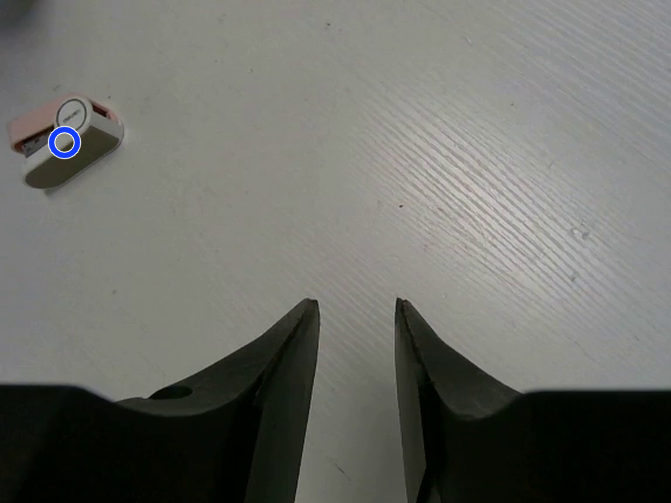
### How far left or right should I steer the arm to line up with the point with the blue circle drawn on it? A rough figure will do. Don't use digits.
Left: eighteen centimetres

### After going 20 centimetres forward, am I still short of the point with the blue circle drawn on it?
No

